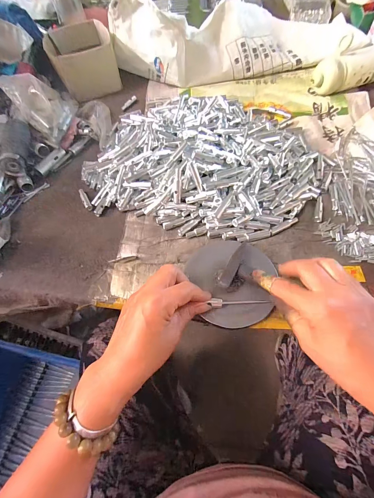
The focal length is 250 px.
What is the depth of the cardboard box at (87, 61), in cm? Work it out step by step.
Endpoints: (69, 24), (92, 100)
True span ≈ 19.4 cm
Span in the image = √((92 − 69)² + (100 − 24)²) = 79 px
Distance from the camera = focal length × true span / span in the image = 250 × 19.4 / 79 = 61.4 cm
